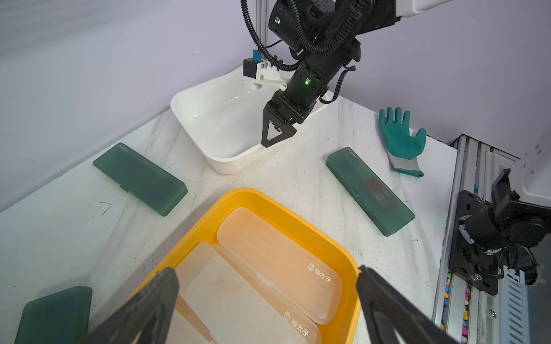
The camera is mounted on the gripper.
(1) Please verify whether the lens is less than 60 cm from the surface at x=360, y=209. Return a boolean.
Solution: true
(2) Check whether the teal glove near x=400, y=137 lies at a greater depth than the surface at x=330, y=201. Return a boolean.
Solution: true
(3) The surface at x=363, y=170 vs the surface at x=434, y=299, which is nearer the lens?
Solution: the surface at x=434, y=299
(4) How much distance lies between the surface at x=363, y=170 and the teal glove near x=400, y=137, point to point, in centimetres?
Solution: roughly 18.4 cm
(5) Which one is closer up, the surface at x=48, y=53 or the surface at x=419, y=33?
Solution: the surface at x=48, y=53
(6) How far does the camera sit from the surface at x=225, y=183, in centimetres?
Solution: roughly 42.6 cm
